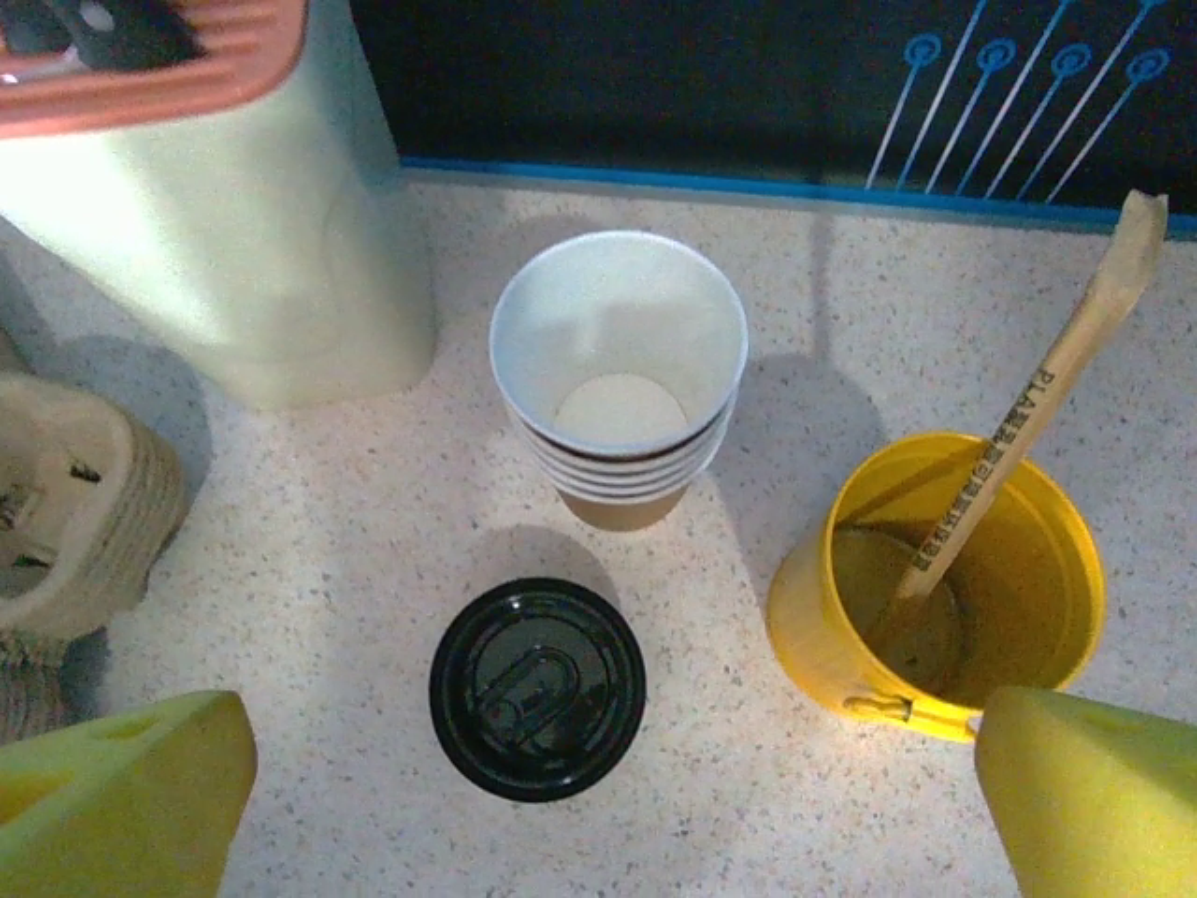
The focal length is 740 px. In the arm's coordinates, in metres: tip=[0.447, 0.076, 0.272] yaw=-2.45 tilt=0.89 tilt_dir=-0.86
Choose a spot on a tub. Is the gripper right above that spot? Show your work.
Tub: pixel (803, 607)
Where the gripper would land: (620, 773)
Gap right in the picture ≈ 0.073 m
Gap up in the picture ≈ 0.058 m
Picture right, in the arm's axes = (cos(yaw), sin(yaw)) = (cos(-2.45), sin(-2.45)) = (-0.770, -0.638)
Picture up, in the arm's axes = (-sin(yaw), cos(yaw)) = (0.638, -0.770)
Move = gap right × picture right + gap up × picture up = 0.073 × (-0.770, -0.638) + 0.058 × (0.638, -0.770) = (-0.019, -0.091) m
New position = tip + move = (0.447, 0.076) + (-0.019, -0.091) = (0.428, -0.015) m
Length of the move = √((-0.019)² + (-0.091)²) = 0.093 m
Lined up (within 0.02 m)? 0.093 ≥ 0.02, so no
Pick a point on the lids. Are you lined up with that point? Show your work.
Lids: pixel (537, 687)
Where the gripper would land: (620, 773)
Gap right in the picture ≈ -0.035 m
Gap up in the picture ≈ 0.034 m
Picture right, in the arm's axes = (cos(yaw), sin(yaw)) = (cos(-2.45), sin(-2.45)) = (-0.770, -0.638)
Picture up, in the arm's axes = (-sin(yaw), cos(yaw)) = (0.638, -0.770)
Move = gap right × picture right + gap up × picture up = -0.035 × (-0.770, -0.638) + 0.034 × (0.638, -0.770) = (0.049, -0.004) m
New position = tip + move = (0.447, 0.076) + (0.049, -0.004) = (0.496, 0.072) m
Length of the move = √(0.049² + (-0.004)²) = 0.049 m
Lined up (within 0.02 m)? 0.049 ≥ 0.02, so no
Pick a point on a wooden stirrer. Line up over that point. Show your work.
Wooden stirrer: pixel (1057, 384)
Where the gripper would land: (620, 773)
Gap right in the picture ≈ 0.144 m
Gap up in the picture ≈ 0.112 m
Picture right, in the arm's axes = (cos(yaw), sin(yaw)) = (cos(-2.45), sin(-2.45)) = (-0.770, -0.638)
Picture up, in the arm's axes = (-sin(yaw), cos(yaw)) = (0.638, -0.770)
Move = gap right × picture right + gap up × picture up = 0.144 × (-0.770, -0.638) + 0.112 × (0.638, -0.770) = (-0.039, -0.178) m
New position = tip + move = (0.447, 0.076) + (-0.039, -0.178) = (0.408, -0.102) m
Length of the move = √((-0.039)² + (-0.178)²) = 0.182 m
Already lined up (within 0.02 m)? 0.182 ≥ 0.02, so no
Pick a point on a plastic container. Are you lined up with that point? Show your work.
Plastic container: pixel (208, 208)
Where the gripper would land: (620, 773)
Gap right in the picture ≈ -0.141 m
Gap up in the picture ≈ 0.178 m
Picture right, in the arm's axes = (cos(yaw), sin(yaw)) = (cos(-2.45), sin(-2.45)) = (-0.770, -0.638)
Picture up, in the arm's axes = (-sin(yaw), cos(yaw)) = (0.638, -0.770)
Move = gap right × picture right + gap up × picture up = -0.141 × (-0.770, -0.638) + 0.178 × (0.638, -0.770) = (0.222, -0.047) m
New position = tip + move = (0.447, 0.076) + (0.222, -0.047) = (0.669, 0.029) m
Length of the move = √(0.222² + (-0.047)²) = 0.227 m
Lined up (within 0.02 m)? 0.227 ≥ 0.02, so no
